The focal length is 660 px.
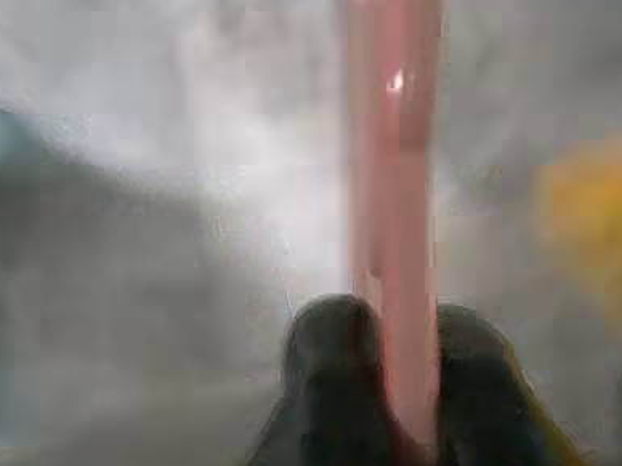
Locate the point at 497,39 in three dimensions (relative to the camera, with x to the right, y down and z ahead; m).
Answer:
(0.193, -0.200, 0.682)

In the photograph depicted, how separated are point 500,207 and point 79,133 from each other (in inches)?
18.13

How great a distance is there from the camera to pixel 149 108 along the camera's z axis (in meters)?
0.72

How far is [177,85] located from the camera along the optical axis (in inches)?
28.36

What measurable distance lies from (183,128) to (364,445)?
68.2cm

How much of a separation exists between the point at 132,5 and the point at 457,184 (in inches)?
15.66

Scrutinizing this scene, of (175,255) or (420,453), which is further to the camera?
(175,255)

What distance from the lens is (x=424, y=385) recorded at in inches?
2.61

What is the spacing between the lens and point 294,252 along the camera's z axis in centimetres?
68.7

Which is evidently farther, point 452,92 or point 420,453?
point 452,92

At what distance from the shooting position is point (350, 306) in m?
0.08

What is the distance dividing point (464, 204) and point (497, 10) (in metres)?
0.20

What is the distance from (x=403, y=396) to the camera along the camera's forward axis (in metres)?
0.07

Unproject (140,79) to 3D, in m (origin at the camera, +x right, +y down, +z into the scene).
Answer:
(-0.182, -0.163, 0.727)

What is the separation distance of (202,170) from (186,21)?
160 mm

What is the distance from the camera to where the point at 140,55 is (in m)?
0.73

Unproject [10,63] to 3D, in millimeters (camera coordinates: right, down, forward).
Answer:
(-329, -184, 753)

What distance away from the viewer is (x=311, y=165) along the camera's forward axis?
0.69 meters

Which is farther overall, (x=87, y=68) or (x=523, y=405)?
(x=87, y=68)

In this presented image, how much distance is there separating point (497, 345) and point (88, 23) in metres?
0.76

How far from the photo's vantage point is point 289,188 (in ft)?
2.27
